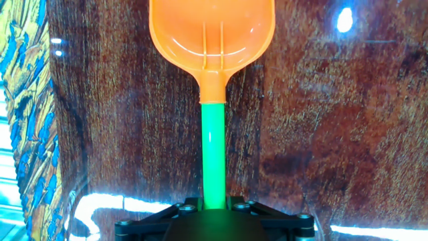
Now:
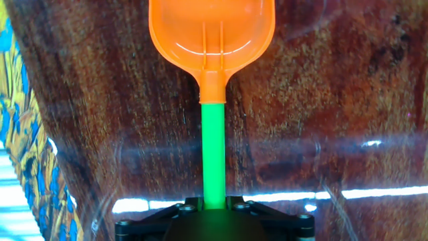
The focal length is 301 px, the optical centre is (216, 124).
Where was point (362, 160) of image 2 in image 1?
[372, 171]
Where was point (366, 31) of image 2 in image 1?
[404, 30]
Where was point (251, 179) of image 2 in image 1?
[253, 168]
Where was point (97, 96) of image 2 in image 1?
[113, 43]
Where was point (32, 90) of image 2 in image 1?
[47, 21]
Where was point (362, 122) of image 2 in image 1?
[381, 129]
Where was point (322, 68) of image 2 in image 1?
[352, 61]
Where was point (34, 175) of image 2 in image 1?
[24, 117]
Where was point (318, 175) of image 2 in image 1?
[323, 179]
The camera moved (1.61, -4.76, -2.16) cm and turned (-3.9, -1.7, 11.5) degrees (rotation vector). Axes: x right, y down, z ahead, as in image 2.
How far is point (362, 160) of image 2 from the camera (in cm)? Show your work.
Same point in image 1: (372, 171)
Lens distortion: small
Corrected for the turn = (372, 171) rotated by (3.9, 1.7, -11.5) degrees = (387, 118)
Disparity in y = 118 - 160 = -42 px
Pixels from centre = 118 - 124 = -6 px
Depth = (focal length * move down - pixels from centre * move ahead) / disparity = (301 * (-4.76) - (-6) * (-2.16)) / (-42) = (-1432.76 - 12.96) / (-42) = -1445.72 / (-42) = 34.4 cm
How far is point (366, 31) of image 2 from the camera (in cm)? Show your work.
Same point in image 1: (404, 30)
Lens distortion: small
Corrected for the turn = (404, 30) rotated by (3.9, 1.7, -11.5) degrees = (396, -34)
Disparity in y = -34 - 31 = -65 px
Pixels from centre = -34 - 124 = -158 px
Depth = (focal length * move down - pixels from centre * move ahead) / disparity = (301 * (-4.76) - (-158) * (-2.16)) / (-65) = (-1432.76 - 341.28) / (-65) = -1774.04 / (-65) = 27.3 cm
